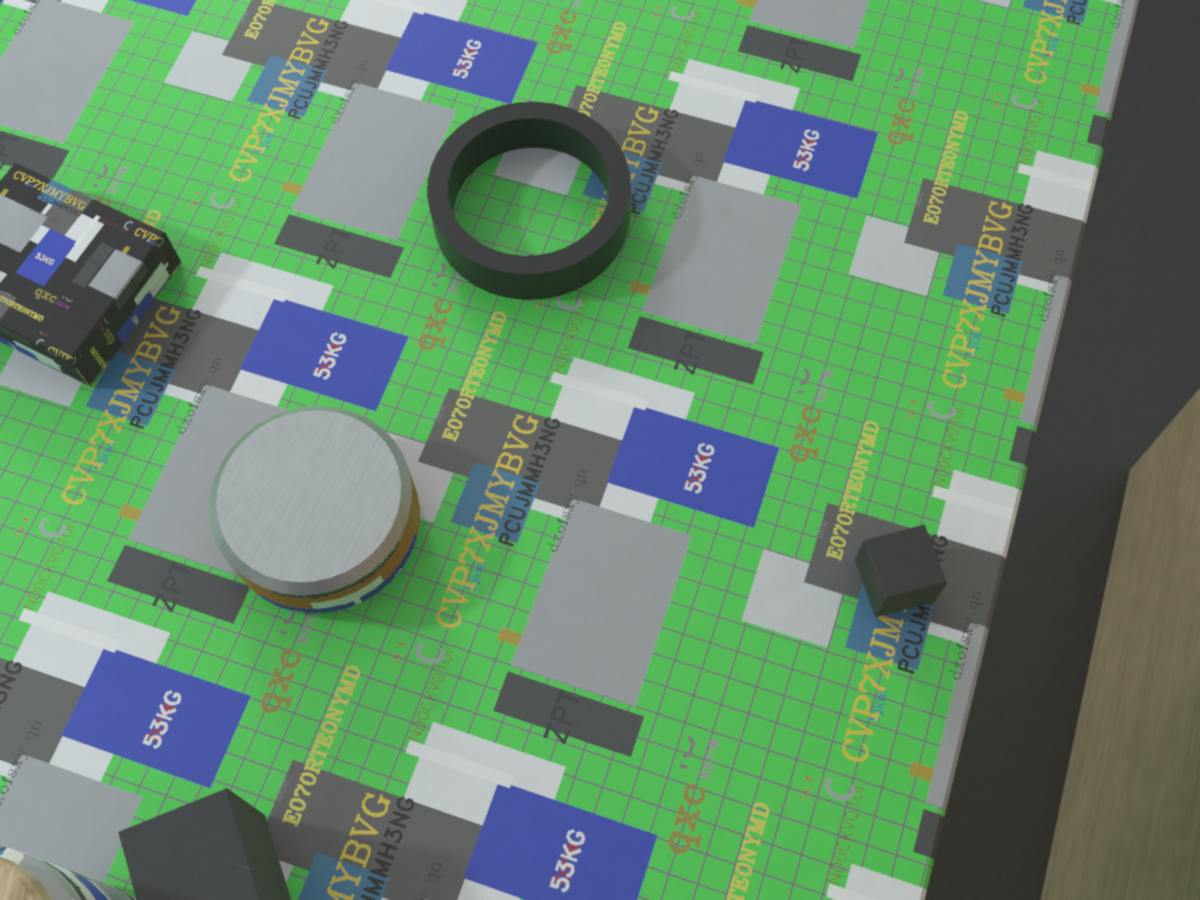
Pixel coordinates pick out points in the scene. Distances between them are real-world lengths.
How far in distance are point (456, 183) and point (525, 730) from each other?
0.265 metres

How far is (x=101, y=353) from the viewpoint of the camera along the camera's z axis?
0.650 metres

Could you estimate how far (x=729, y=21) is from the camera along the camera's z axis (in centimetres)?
73.3

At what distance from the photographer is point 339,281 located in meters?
0.675

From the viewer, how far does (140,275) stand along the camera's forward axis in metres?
0.651

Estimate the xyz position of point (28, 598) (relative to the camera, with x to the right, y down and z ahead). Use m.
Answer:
(-0.246, 0.064, 0.615)

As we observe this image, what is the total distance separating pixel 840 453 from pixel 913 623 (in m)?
0.083

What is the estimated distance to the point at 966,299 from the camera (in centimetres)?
66.7

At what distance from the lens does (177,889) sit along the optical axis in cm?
50.7

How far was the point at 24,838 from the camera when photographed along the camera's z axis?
57.5 centimetres

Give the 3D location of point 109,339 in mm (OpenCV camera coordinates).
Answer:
(-224, -50, 651)

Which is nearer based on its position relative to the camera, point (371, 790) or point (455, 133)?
point (371, 790)

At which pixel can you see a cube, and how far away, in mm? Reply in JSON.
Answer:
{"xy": [900, 570], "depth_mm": 587}

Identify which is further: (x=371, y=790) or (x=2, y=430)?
(x=2, y=430)

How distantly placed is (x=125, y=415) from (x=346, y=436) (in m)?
0.117

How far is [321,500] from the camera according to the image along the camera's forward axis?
594mm

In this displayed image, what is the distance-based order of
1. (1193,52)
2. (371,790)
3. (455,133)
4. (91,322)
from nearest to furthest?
(371,790) < (91,322) < (455,133) < (1193,52)

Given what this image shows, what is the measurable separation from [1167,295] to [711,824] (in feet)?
3.856
